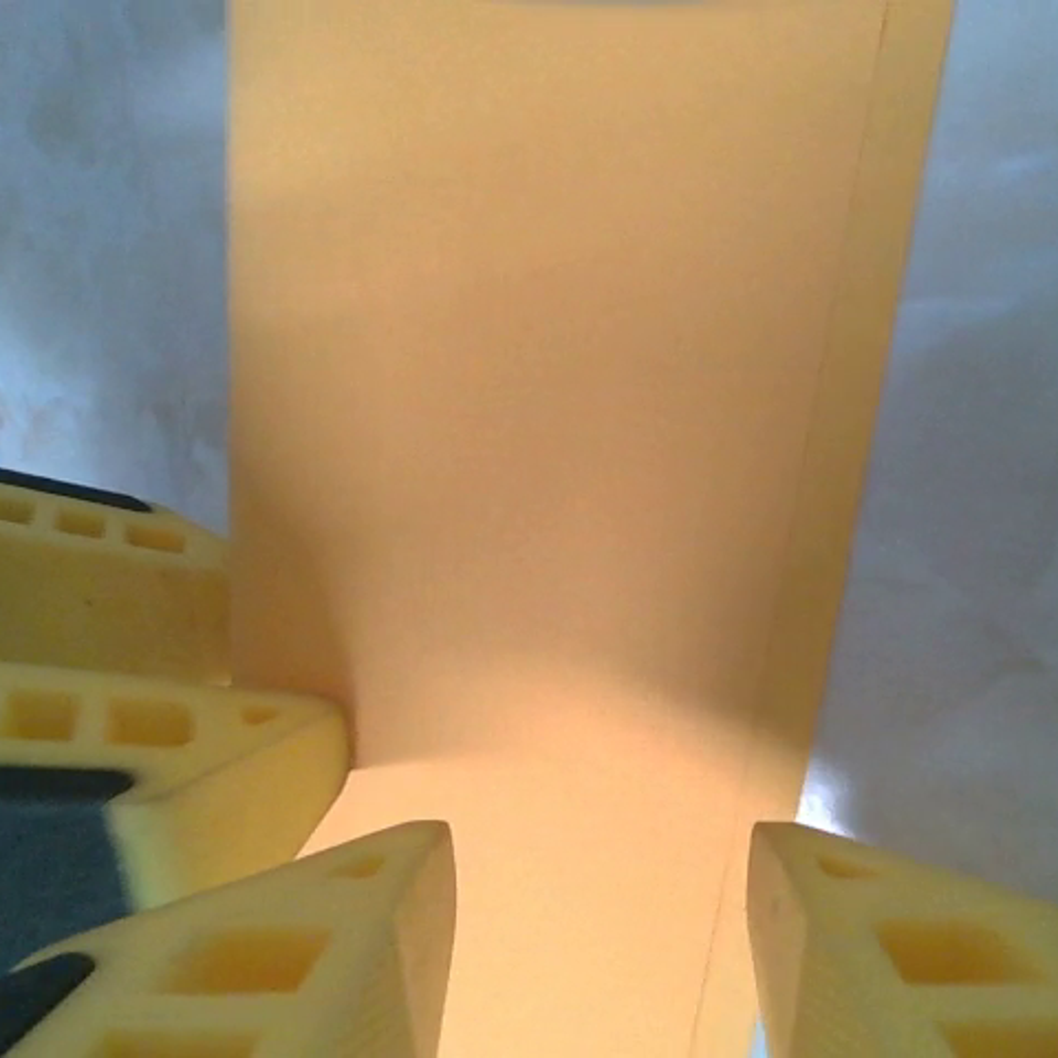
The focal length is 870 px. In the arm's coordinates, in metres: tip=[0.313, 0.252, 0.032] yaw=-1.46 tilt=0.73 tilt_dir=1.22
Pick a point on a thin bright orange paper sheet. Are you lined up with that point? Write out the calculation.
Thin bright orange paper sheet: at (565, 254)
Where the gripper would land if lowered straight down: (711, 794)
Gap right in the picture ≈ -0.021 m
Gap up in the picture ≈ 0.069 m
Picture right, in the arm's axes = (cos(yaw), sin(yaw)) = (cos(-1.46), sin(-1.46)) = (0.111, -0.994)
Picture up, in the arm's axes = (-sin(yaw), cos(yaw)) = (0.994, 0.111)
Move = gap right × picture right + gap up × picture up = -0.021 × (0.111, -0.994) + 0.069 × (0.994, 0.111) = (0.066, 0.029) m
Target = tip + move = (0.313, 0.252) + (0.066, 0.029) = (0.379, 0.281) m
Length of the move = √(0.066² + 0.029²) = 0.072 m
Lined up (within 0.02 m)? 0.072 ≥ 0.02, so no
